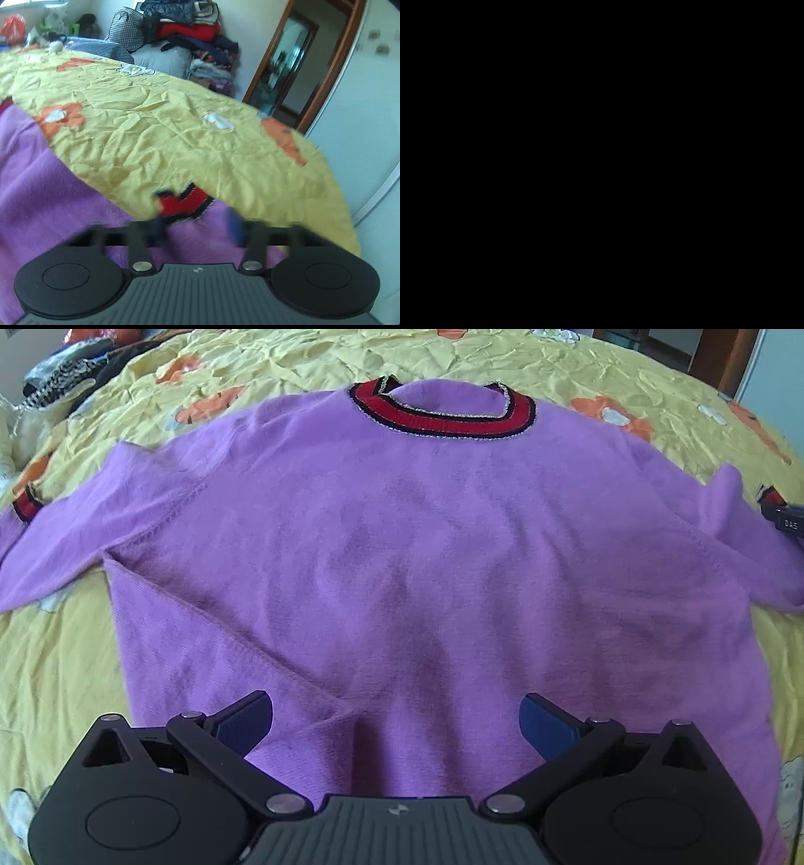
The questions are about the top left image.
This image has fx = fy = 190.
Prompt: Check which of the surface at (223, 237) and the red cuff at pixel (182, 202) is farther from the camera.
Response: the red cuff at pixel (182, 202)

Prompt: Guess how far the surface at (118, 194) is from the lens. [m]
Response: approximately 0.151 m

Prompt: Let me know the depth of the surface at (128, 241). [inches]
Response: approximately 2.9 in

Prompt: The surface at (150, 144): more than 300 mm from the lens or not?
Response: no

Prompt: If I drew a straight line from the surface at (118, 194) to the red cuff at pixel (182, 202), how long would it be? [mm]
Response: approximately 57 mm

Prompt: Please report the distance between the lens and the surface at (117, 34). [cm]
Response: approximately 129.2 cm

